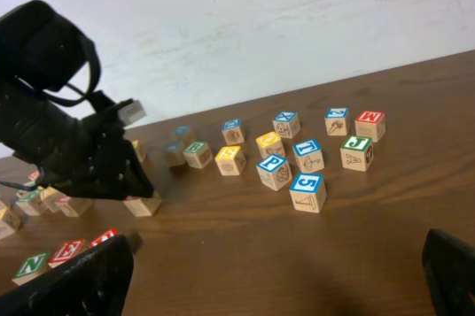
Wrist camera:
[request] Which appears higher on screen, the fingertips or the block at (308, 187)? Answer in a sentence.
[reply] In the photo, the block at (308, 187) appears higher than the fingertips.
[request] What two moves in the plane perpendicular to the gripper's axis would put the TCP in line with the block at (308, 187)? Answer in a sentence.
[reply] Move the gripper 37 millimeters right and 85 millimeters down.
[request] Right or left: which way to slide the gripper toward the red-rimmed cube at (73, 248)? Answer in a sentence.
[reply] That's left.
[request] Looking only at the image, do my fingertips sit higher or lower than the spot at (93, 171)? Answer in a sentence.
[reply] In the image, the fingertips appear lower than the spot at (93, 171).
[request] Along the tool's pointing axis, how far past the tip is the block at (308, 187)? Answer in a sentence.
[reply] The block at (308, 187) is 190 millimeters ahead.
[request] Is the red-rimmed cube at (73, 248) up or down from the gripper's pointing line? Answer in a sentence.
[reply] Move down.
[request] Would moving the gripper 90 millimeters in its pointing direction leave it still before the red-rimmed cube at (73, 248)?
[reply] Yes.
